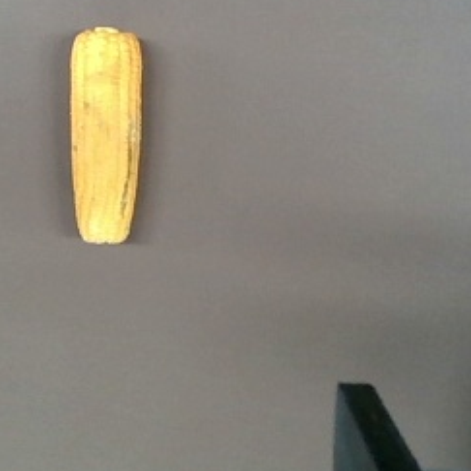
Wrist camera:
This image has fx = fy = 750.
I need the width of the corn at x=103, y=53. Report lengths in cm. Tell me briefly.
About 4.7 cm.
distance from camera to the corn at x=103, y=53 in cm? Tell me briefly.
Close to 51.4 cm.
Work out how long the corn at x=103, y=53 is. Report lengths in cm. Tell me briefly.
15.2 cm or so.
